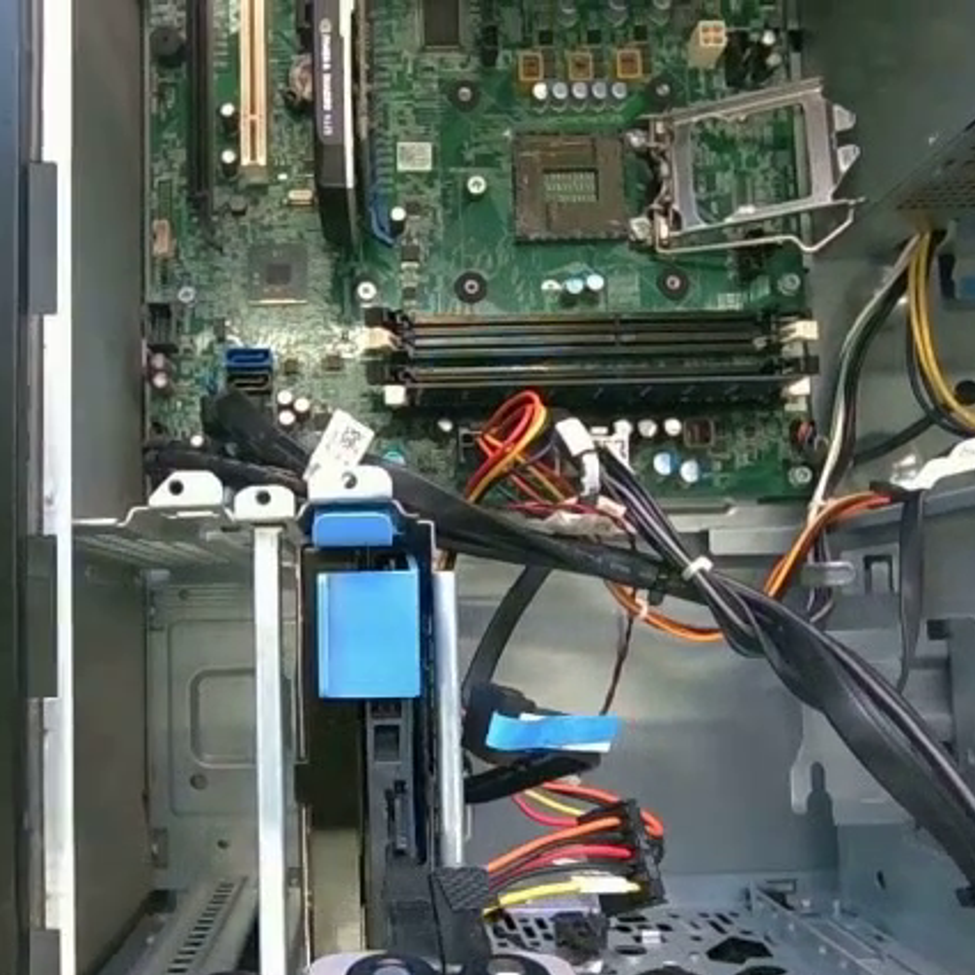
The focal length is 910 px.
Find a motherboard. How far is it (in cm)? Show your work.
Pixel: (432, 207)
Edge pixels: (151, 239), (804, 250)
Size in pixels = √((804 - 151)² + (250 - 239)²) = 653 px
True size ≈ 24.2 cm
Depth = focal length × true size / size in pixels = 910 × 24.2 / 653 = 33.7 cm
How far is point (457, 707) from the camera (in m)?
0.198
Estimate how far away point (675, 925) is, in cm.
31.5
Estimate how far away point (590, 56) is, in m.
0.337
